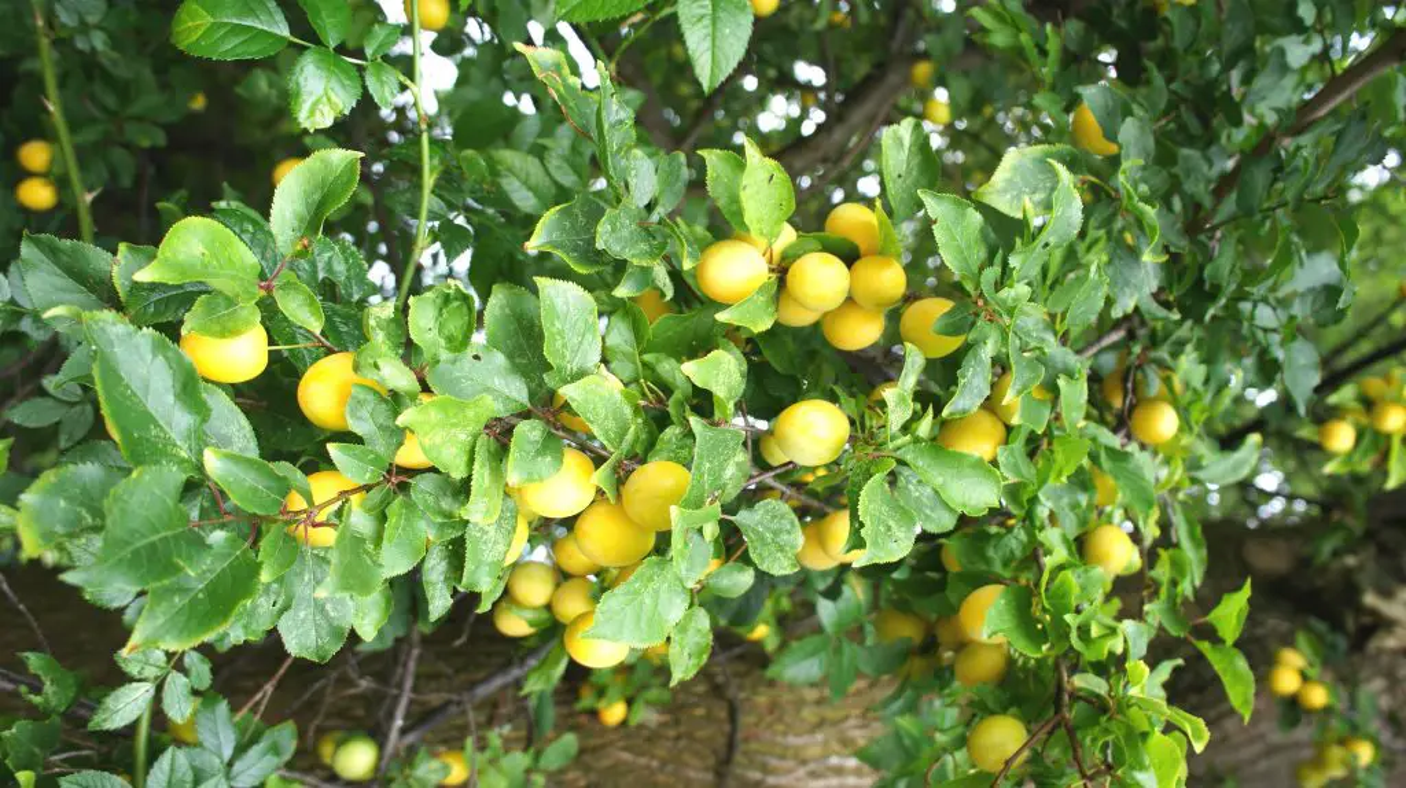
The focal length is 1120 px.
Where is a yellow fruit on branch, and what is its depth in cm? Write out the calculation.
Pixel: (228, 356)
Endpoints: (181, 352), (268, 356)
Size in pixels = √((268 - 181)² + (356 - 352)²) = 87 px
Actual size ≈ 2.8 cm
Distance from the camera = focal length · actual size / size in pixels = 1120 · 2.8 / 87 = 36.0 cm
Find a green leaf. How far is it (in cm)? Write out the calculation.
Pixel: (148, 393)
Endpoints: (102, 313), (192, 474)
Size in pixels = √((192 - 102)² + (474 - 313)²) = 184 px
Actual size ≈ 5.1 cm
Distance from the camera = focal length · actual size / size in pixels = 1120 · 5.1 / 184 = 31.0 cm
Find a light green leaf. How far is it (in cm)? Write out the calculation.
Pixel: (203, 260)
Endpoints: (157, 249), (261, 271)
Size in pixels = √((261 - 157)² + (271 - 249)²) = 106 px
Actual size ≈ 3.2 cm
Distance from the camera = focal length · actual size / size in pixels = 1120 · 3.2 / 106 = 33.8 cm
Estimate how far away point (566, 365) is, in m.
0.359
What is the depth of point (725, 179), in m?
0.417
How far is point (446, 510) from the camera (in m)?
0.352
